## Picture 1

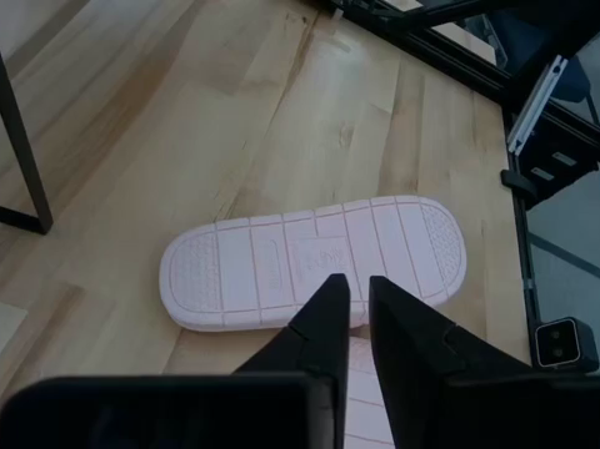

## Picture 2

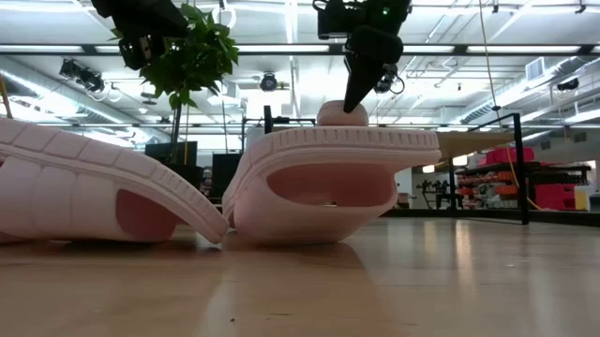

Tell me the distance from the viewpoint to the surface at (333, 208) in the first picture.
Around 0.327 m
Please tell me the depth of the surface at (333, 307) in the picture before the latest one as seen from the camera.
Around 0.084 m
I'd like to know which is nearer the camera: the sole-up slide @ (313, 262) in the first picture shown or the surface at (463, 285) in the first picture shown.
The sole-up slide @ (313, 262) in the first picture shown
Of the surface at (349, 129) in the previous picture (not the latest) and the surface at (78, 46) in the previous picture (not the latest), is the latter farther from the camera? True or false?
False
